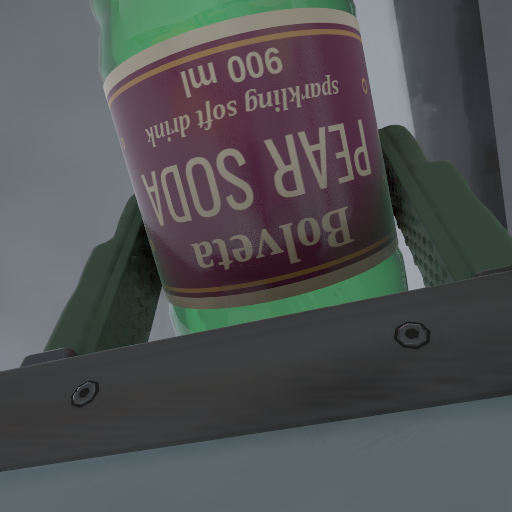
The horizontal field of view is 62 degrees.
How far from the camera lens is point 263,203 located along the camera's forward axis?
9.6cm

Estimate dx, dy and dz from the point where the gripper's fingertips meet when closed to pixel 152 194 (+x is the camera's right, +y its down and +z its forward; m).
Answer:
(-0.030, 0.010, -0.043)

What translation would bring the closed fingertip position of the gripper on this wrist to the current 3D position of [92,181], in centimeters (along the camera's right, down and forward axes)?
(-14.4, -3.9, 21.5)

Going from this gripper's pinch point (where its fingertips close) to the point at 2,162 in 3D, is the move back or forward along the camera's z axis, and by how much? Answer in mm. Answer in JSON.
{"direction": "forward", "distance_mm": 185}

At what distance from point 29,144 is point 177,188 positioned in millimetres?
302

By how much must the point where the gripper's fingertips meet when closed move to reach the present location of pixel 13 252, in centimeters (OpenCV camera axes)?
(-19.9, 2.2, 19.3)

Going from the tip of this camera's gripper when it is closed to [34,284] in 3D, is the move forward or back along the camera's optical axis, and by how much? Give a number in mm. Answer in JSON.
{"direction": "forward", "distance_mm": 201}

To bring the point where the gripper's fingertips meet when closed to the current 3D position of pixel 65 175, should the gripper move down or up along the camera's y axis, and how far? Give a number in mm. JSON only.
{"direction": "up", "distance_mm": 42}

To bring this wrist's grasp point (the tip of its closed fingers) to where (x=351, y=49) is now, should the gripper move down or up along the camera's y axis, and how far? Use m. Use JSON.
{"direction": "up", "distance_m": 0.025}

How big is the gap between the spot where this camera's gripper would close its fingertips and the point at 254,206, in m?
0.06

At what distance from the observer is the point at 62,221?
1.174 ft

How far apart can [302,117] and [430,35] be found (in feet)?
1.76

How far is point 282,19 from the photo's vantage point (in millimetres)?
91

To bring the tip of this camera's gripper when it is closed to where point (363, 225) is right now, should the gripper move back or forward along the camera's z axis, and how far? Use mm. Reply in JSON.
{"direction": "back", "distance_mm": 45}

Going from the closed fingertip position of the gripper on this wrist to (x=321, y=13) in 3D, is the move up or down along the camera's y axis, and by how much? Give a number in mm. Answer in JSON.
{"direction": "up", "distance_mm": 30}

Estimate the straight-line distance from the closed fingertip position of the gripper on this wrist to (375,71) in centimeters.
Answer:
41.5

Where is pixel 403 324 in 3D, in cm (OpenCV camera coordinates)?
(2.1, 1.0, 6.0)

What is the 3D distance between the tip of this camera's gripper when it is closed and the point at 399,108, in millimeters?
429

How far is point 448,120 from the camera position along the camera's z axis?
552mm

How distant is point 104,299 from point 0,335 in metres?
0.29
